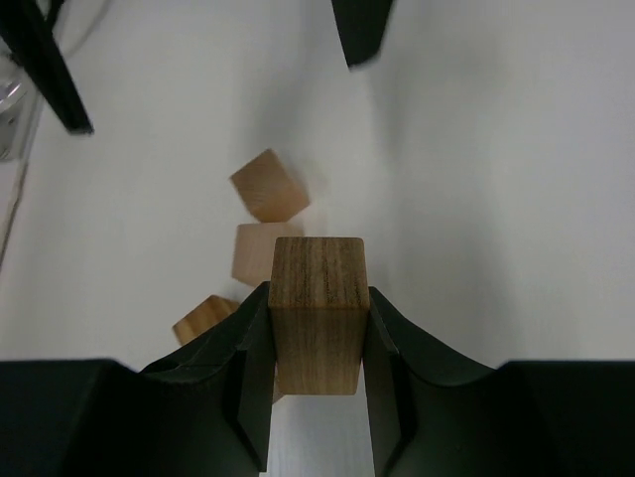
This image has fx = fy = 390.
Suppose this photo were printed on window glass so it reads correctly from indoors. Seen from indoors, is the wood block at (318, 290) to the left or right of the cube at (214, 308)?
Answer:
Right.
If I tell you to grab whichever is farther left in the image, which do you take, the cube at (214, 308) or the wood block at (318, 290)?
Answer:
The cube.
